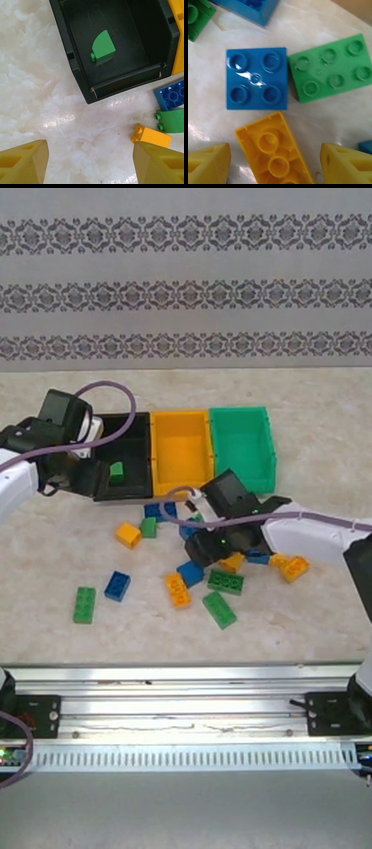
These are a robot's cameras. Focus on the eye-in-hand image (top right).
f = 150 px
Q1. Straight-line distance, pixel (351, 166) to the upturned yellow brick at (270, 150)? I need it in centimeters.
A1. 4.7 cm

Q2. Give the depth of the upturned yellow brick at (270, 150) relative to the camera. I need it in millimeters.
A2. 94 mm

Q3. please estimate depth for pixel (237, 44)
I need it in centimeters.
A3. 11.6 cm

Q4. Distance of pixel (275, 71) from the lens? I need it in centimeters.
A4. 7.5 cm

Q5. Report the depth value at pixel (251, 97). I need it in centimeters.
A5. 7.6 cm

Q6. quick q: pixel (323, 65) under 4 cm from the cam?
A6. Nope

